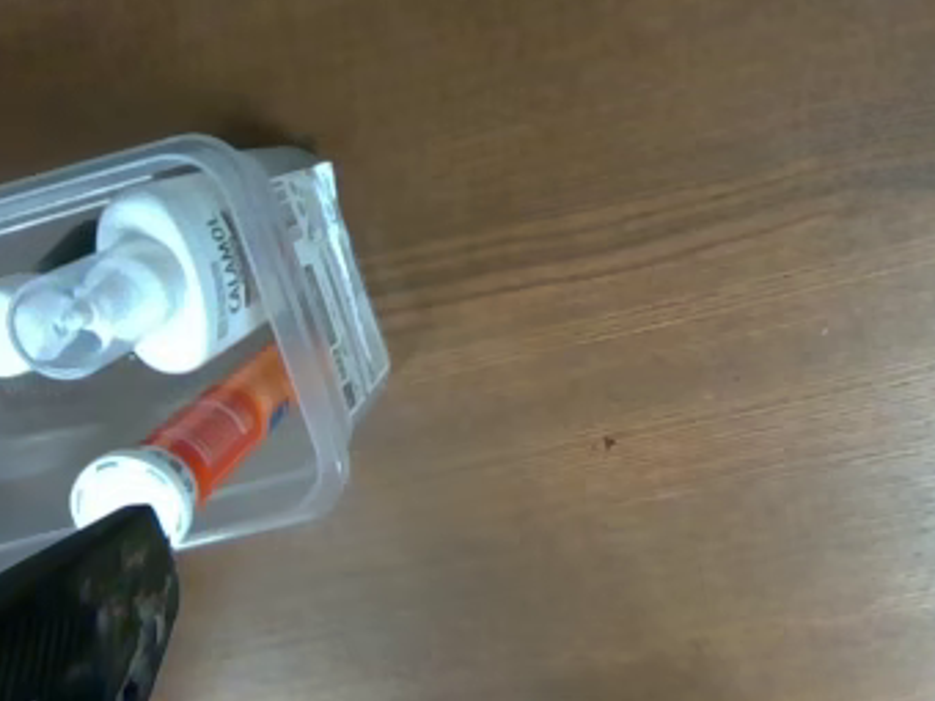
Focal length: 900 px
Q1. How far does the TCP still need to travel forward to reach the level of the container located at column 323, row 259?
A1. I'd say 228 millimeters.

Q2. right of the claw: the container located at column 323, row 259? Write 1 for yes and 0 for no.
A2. 0

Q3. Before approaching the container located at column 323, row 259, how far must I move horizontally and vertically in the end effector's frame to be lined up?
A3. It's 106 millimeters left and 79 millimeters down.

